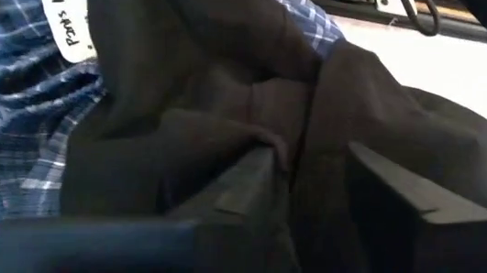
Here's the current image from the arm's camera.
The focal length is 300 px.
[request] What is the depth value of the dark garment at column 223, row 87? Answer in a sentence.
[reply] The picture puts the dark garment at a depth of 14.8 cm.
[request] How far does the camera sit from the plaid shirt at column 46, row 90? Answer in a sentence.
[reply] By my estimate, the plaid shirt is 15.6 cm from the camera.
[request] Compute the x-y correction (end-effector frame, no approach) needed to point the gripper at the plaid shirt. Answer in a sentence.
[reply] In its own frame, the gripper should go toward the plaid shirt by 13.4 cm to the left and 1.0 cm up.
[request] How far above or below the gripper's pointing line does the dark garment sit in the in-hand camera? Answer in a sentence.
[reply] The TCP, moving up or down in the tool frame to center on the dark garment, needs to go 1.4 cm up.
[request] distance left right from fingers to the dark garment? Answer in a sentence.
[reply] Laterally, the dark garment lies away from the gripper tips by 3.9 cm to the left.
